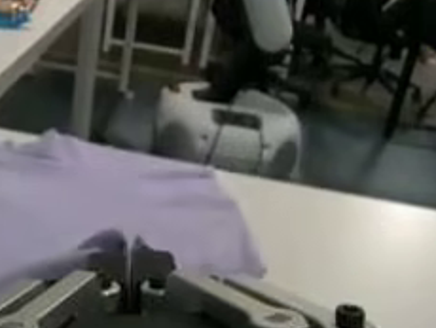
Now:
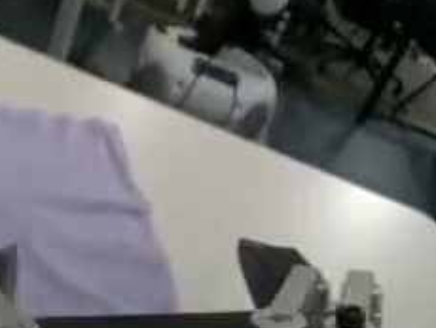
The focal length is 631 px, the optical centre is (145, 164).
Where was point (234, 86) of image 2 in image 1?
[257, 128]
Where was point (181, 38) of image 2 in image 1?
[195, 93]
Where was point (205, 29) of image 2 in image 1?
[215, 78]
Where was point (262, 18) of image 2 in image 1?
[269, 55]
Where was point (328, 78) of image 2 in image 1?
[345, 100]
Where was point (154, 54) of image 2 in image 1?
[172, 113]
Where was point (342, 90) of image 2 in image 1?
[361, 108]
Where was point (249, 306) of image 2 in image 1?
out of view
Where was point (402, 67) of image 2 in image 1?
[416, 72]
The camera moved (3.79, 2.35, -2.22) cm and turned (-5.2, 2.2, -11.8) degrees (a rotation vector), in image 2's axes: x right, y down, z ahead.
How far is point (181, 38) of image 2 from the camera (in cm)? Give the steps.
Match in image 1: (195, 93)
Lens distortion: small
Without the rotation = (195, 93) rotated by (5.2, -2.2, 11.8) degrees = (191, 44)
Shift in x = 191 - 181 = 10 px
Pixels from centre = 191 - 145 = 46 px
Depth = (focal length · move right - pixels from centre · move ahead) / shift = (631 · 3.79 - 46 · (-2.22)) / 10 = (2391.49 - (-102.12)) / 10 = 2493.61 / 10 = 249.4 cm
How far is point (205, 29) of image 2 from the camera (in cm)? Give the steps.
Match in image 1: (215, 78)
Lens distortion: small
Without the rotation = (215, 78) rotated by (5.2, -2.2, 11.8) degrees = (214, 34)
Shift in x = 214 - 205 = 9 px, too small to triangulate
Depth by eye ≈ 247.6 cm
